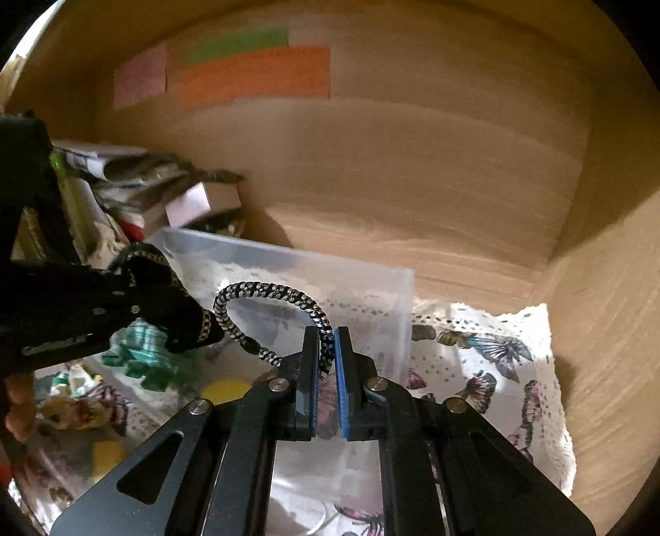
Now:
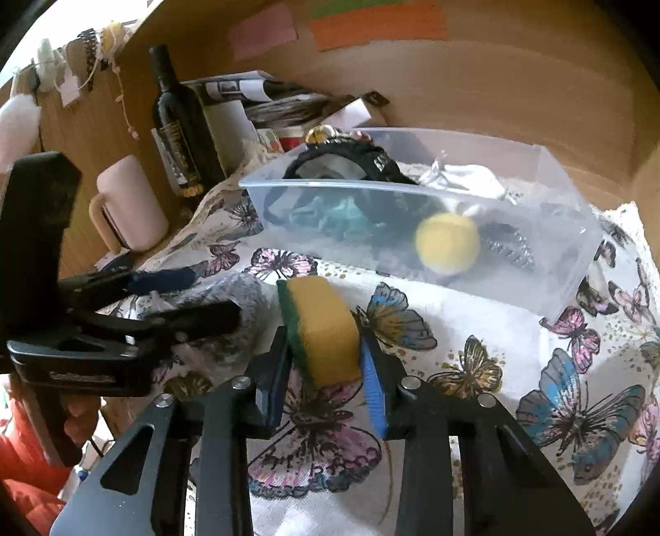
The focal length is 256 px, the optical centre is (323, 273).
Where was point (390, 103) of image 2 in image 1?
[248, 180]
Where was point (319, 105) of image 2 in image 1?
[163, 187]
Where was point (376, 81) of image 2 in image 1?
[234, 150]
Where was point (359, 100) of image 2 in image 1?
[201, 184]
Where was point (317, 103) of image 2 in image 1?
[160, 187]
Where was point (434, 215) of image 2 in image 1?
hidden
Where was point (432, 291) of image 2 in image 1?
hidden
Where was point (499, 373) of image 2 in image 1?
out of view
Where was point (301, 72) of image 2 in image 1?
[165, 133]
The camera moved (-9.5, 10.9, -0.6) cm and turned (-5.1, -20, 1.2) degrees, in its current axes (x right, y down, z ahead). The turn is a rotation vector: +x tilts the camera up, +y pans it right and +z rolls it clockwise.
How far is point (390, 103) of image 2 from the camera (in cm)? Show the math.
Same point in image 1: (248, 180)
Lens distortion: too large to triangulate
Depth ≈ 31.3 cm
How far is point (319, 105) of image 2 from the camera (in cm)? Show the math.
Same point in image 1: (163, 187)
Lens distortion: too large to triangulate
Depth ≈ 29.8 cm
